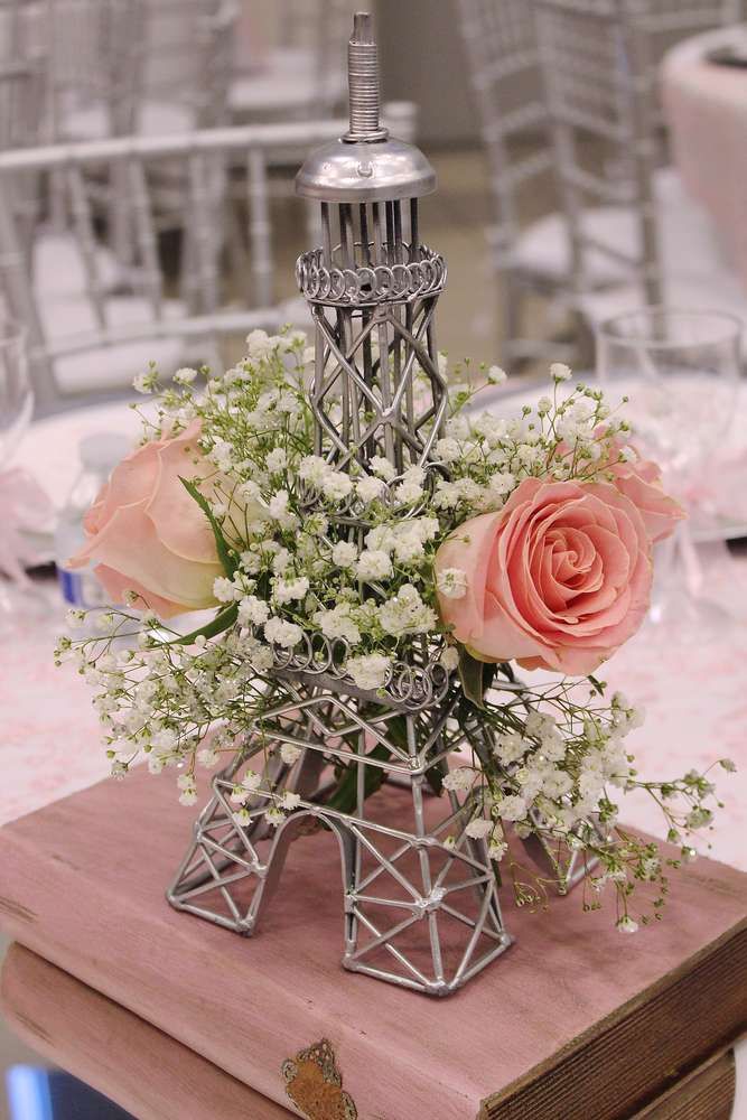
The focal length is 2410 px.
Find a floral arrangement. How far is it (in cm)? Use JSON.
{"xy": [392, 600], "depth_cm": 70.8}
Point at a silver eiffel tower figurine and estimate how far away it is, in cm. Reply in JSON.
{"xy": [309, 699], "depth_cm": 75.4}
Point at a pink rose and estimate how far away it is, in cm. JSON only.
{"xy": [548, 577], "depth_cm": 71.3}
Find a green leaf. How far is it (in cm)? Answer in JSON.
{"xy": [215, 528], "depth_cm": 74.7}
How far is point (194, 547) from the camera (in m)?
0.75
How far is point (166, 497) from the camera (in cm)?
75.3
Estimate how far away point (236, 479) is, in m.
0.76
